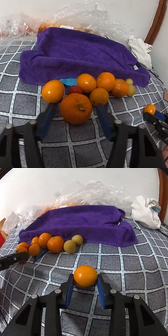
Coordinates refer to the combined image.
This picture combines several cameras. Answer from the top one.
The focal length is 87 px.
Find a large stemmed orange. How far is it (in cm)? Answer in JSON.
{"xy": [76, 108], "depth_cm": 9.6}
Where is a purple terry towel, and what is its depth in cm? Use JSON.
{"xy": [76, 55], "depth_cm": 22.2}
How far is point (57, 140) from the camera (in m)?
0.091
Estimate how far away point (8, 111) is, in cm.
9.4
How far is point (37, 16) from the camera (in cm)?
30.6
